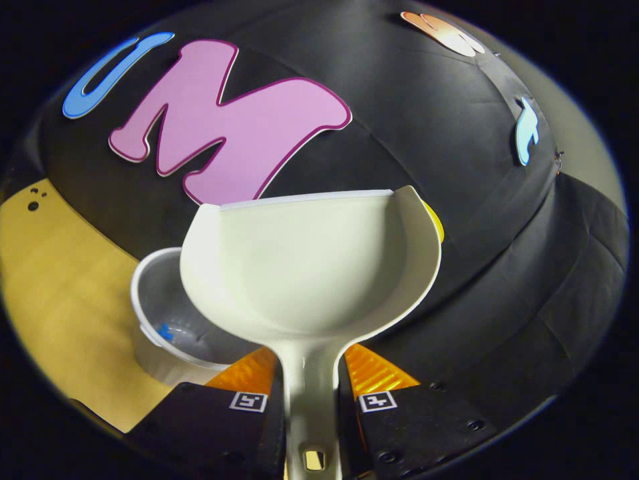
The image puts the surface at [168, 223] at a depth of 35 cm.
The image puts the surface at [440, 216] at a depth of 40 cm.
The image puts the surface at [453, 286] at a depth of 50 cm.
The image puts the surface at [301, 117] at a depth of 28 cm.
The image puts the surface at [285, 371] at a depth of 9 cm.
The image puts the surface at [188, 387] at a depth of 6 cm.
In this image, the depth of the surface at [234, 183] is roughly 33 cm.
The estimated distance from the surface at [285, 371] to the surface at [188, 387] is 5 cm.
